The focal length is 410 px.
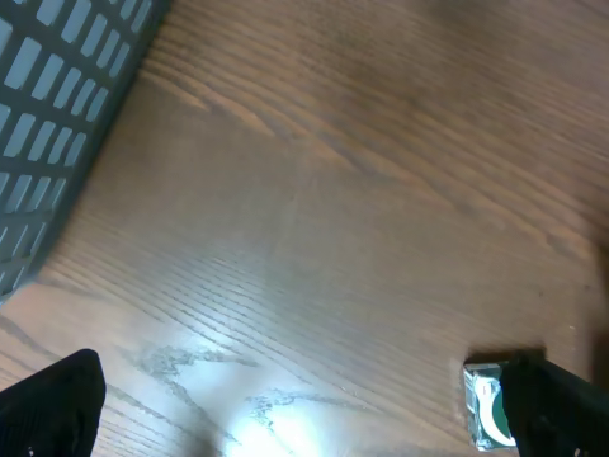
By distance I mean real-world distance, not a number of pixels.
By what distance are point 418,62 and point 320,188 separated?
0.133 metres

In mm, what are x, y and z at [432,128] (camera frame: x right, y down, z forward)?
(107, -83, 346)

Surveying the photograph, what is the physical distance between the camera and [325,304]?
0.350 meters

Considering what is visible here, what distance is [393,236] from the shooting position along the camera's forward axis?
0.348 meters

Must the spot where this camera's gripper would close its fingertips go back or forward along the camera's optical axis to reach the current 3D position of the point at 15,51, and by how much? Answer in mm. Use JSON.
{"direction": "forward", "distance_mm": 100}

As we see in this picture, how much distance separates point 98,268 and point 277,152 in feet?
0.602

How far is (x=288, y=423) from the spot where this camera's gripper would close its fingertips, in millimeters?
290

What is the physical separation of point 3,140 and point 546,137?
1.269 feet

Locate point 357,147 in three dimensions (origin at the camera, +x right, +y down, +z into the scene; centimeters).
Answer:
(4.4, -6.8, 34.7)

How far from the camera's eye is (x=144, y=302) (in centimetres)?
35.2

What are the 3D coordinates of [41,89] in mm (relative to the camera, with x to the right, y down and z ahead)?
(-148, -78, 227)

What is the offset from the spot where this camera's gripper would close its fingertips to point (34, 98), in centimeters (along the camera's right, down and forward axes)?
(-14.7, -10.6, 12.9)

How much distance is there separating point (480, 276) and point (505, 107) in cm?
14.3

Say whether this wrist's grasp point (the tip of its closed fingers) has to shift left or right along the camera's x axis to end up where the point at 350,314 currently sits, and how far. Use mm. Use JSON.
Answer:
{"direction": "right", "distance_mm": 41}

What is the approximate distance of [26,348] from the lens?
1.161ft

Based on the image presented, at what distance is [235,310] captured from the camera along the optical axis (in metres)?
0.351

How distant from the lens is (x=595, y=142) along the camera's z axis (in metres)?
0.345

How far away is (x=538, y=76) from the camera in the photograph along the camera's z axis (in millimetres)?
344

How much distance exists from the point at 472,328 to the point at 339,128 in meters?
0.202

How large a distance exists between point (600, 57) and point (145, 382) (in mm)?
474

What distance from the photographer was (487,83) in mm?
345

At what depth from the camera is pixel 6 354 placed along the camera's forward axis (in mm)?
354
